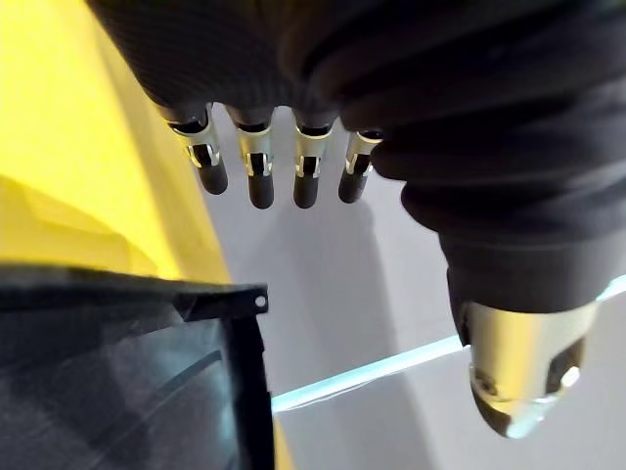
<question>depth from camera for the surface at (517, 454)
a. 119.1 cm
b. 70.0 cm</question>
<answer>b</answer>
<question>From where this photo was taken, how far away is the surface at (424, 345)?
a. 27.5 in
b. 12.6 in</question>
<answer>a</answer>
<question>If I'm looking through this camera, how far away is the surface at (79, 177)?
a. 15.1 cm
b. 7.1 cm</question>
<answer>a</answer>
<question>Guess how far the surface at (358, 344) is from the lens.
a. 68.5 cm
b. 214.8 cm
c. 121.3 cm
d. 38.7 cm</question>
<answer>a</answer>
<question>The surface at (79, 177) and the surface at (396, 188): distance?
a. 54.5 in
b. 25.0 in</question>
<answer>b</answer>
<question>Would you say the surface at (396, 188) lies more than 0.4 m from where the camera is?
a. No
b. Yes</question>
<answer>b</answer>
